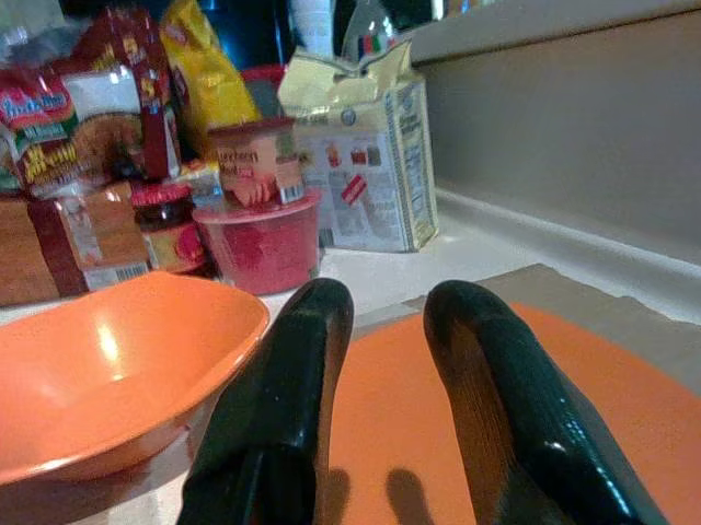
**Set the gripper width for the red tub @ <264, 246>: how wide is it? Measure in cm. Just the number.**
10.1

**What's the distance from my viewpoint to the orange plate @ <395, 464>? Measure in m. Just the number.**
0.205

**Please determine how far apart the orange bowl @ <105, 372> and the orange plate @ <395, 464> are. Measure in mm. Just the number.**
212

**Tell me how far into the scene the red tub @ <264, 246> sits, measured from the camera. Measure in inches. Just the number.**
16.2

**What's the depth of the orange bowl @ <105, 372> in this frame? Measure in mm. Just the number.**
300

